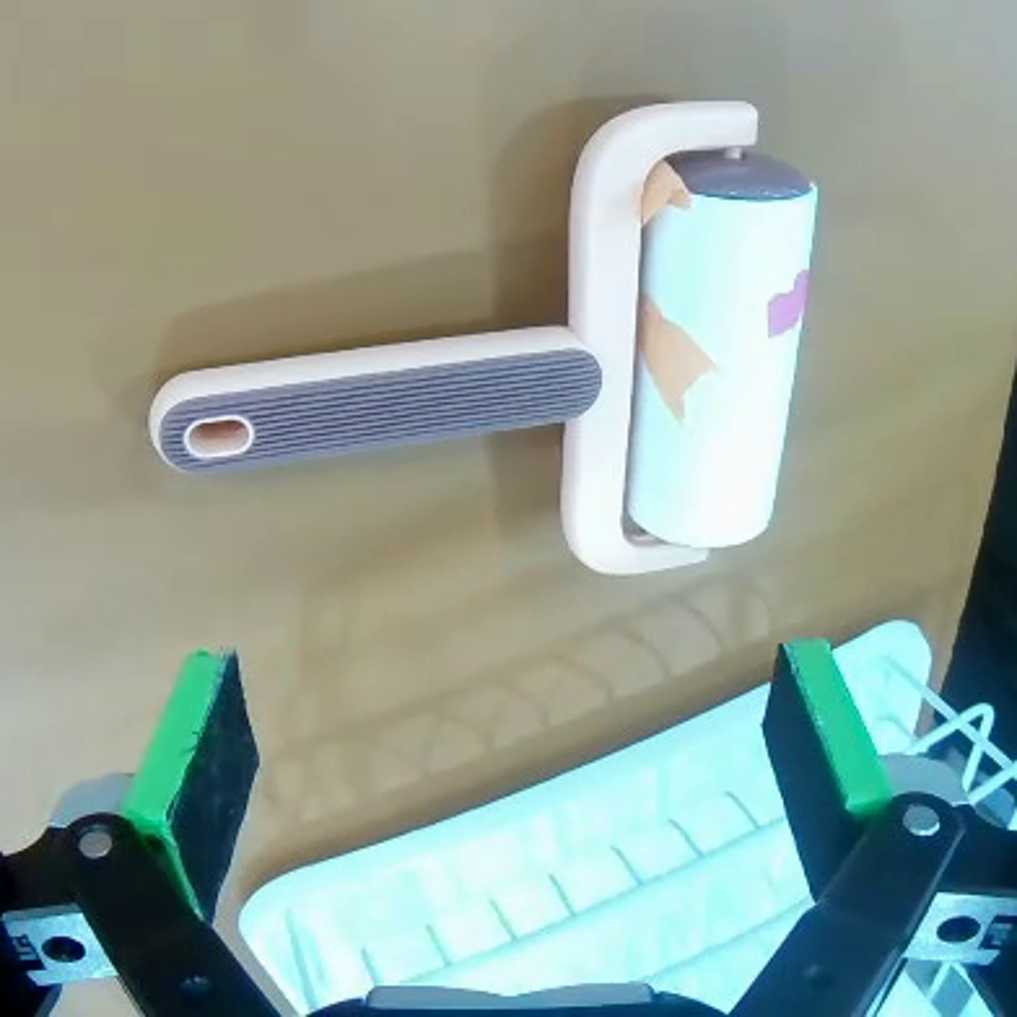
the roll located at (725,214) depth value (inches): 8.4
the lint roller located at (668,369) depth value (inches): 9.3
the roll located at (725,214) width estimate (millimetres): 42
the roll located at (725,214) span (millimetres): 107
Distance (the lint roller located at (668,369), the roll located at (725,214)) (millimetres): 44
